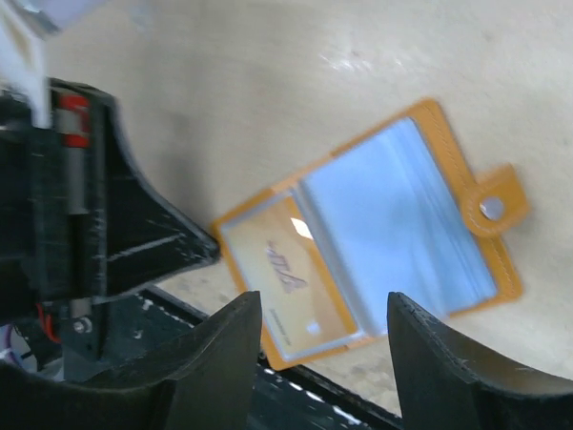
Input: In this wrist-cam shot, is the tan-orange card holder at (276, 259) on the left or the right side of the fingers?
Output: Pretty sure it's left.
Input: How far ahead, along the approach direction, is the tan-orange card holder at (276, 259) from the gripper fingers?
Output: 0.079 m.
